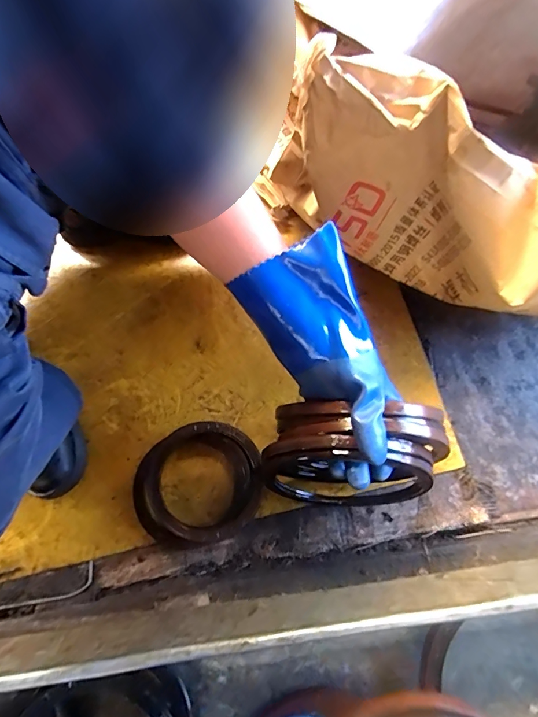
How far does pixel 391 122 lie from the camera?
405mm

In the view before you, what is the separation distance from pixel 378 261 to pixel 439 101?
0.689 feet

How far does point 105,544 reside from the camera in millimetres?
530

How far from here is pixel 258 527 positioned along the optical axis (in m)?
0.541

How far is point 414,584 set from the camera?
365 millimetres

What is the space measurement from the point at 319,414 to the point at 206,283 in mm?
322

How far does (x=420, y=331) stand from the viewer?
0.610 metres

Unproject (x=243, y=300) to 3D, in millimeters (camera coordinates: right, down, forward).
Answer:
(-24, -54, 391)

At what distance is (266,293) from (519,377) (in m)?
0.430

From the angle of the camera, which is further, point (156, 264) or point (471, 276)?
point (156, 264)

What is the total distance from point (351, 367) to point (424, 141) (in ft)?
0.875

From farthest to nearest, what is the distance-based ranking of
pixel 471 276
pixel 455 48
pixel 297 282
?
pixel 455 48
pixel 471 276
pixel 297 282

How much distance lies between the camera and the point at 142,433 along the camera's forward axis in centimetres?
56.8

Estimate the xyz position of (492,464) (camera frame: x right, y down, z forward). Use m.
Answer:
(0.301, 0.143, 0.558)

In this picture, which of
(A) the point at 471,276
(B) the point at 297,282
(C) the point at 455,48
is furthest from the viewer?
(C) the point at 455,48

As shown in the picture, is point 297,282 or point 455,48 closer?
point 297,282

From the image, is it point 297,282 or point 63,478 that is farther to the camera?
point 63,478

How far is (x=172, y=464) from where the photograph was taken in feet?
1.827

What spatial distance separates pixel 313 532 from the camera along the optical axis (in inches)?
20.96

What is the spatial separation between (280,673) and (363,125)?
0.533 metres

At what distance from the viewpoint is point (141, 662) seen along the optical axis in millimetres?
296

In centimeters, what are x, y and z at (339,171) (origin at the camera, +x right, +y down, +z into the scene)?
(8.1, -21.4, 47.4)

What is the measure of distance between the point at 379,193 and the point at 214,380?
0.328 m
